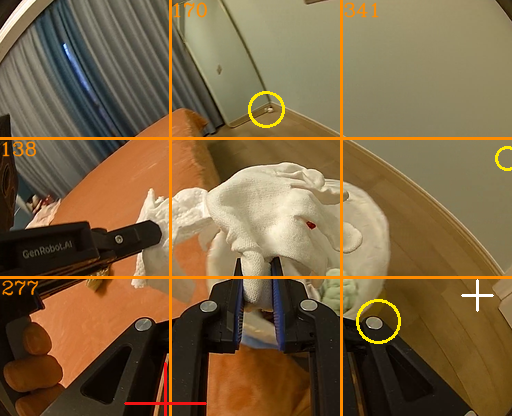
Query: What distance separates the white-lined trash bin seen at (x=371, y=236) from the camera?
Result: 9.7 in
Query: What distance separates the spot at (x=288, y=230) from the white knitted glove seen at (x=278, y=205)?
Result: 0.6 in
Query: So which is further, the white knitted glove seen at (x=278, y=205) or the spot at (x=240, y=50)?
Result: the spot at (x=240, y=50)
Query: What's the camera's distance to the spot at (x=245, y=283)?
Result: 3.9 in
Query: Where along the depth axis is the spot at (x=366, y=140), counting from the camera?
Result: 38.3 in
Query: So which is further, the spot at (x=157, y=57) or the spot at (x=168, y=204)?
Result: the spot at (x=157, y=57)
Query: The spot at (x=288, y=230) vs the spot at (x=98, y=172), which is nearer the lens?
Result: the spot at (x=288, y=230)
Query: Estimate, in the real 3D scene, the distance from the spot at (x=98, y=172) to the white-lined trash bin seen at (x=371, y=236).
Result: 61.6 in
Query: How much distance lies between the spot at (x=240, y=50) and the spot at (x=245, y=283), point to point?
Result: 84.5 in
